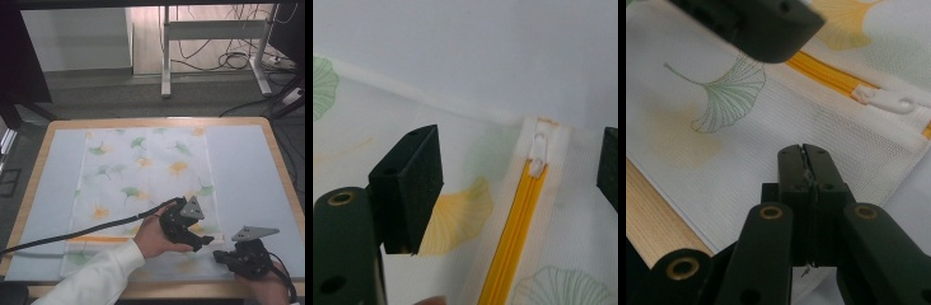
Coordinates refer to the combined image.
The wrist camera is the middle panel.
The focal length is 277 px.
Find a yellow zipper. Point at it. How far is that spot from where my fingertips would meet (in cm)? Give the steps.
Where the fingertips would meet: pixel (514, 140), depth ≈ 10.8 cm
Yellow zipper: pixel (513, 242), depth ≈ 13.3 cm
Ahead = object depth − fingertip depth = 13.3 − 10.8 = 2.5 cm
Right of the fingertips ≈ 0.0 cm
Down from the fingertips ≈ 4.8 cm
Distance = √(ahead² + right² + down²) = √(2.5² + 0.0² + 4.8²) = 5.4 cm
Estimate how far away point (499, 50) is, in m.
0.196
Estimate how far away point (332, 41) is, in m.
0.191
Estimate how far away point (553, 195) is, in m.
0.145
